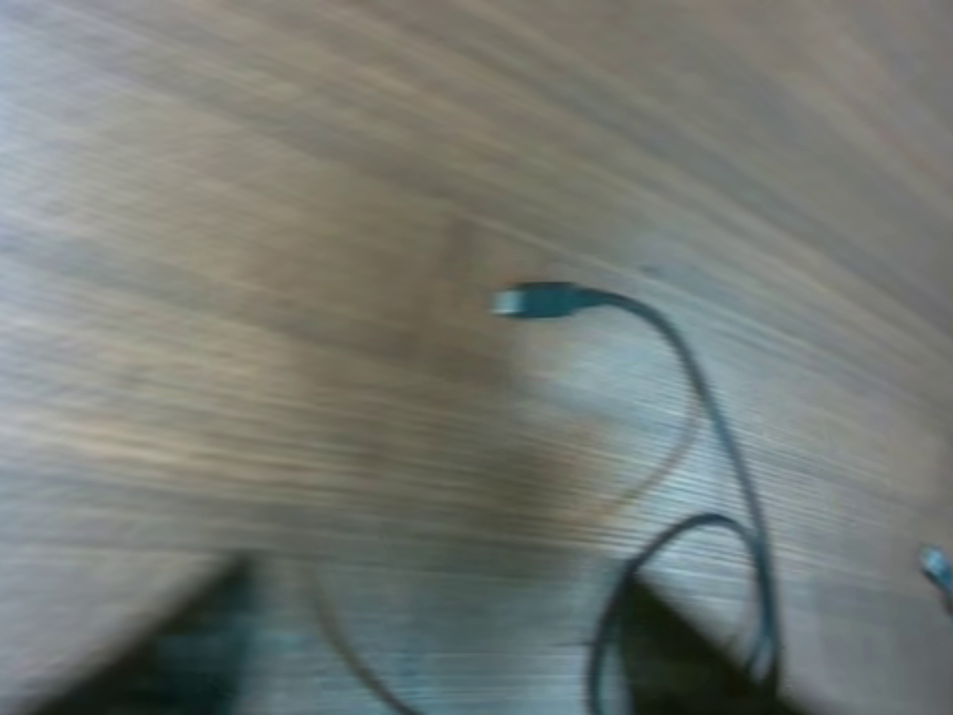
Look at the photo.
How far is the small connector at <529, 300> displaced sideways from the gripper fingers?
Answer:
Right: 30 mm
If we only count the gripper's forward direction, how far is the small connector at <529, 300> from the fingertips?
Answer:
140 mm
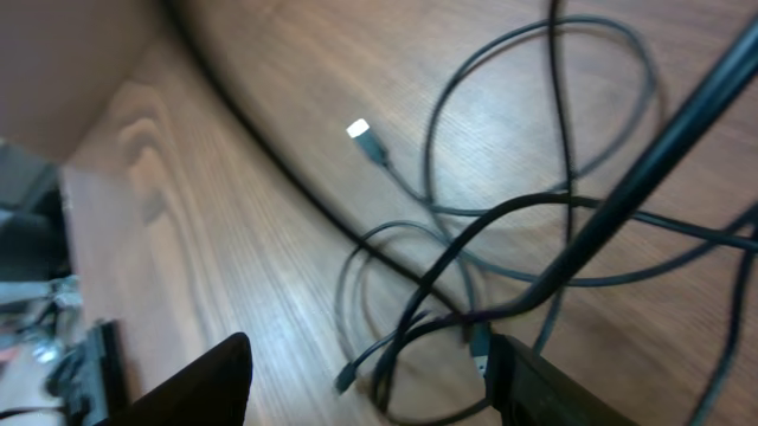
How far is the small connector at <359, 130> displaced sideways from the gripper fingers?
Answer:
Left: 14 mm
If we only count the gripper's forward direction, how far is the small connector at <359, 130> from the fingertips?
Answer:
225 mm
